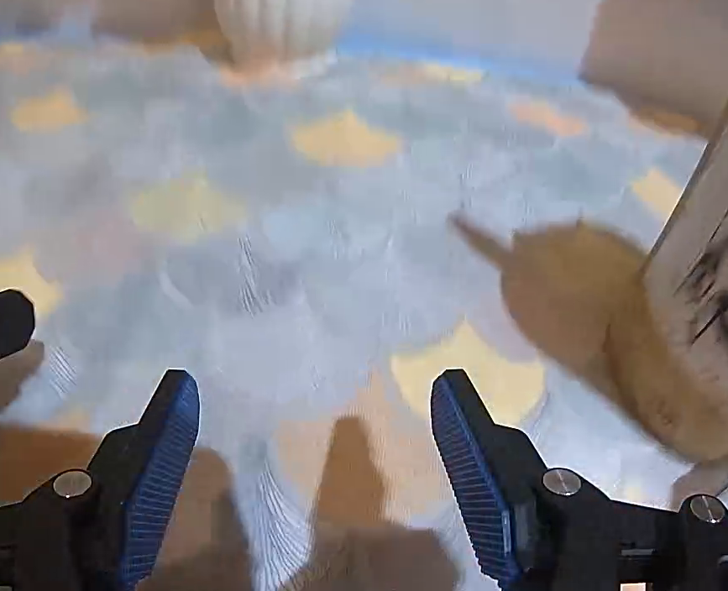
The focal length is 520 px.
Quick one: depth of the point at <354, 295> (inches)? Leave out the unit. 8.1
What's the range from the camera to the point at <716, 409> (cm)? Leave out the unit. 14.8
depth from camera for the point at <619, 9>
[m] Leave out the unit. 0.323
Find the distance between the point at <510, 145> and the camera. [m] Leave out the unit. 0.280
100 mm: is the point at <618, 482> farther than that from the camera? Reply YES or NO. YES
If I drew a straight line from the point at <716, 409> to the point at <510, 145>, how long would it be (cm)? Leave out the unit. 18.7
